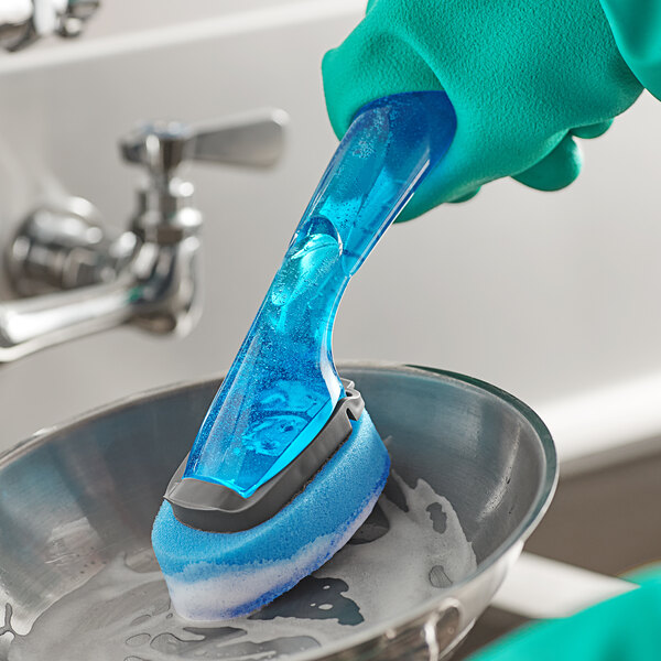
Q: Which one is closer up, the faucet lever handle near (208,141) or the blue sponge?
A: The blue sponge
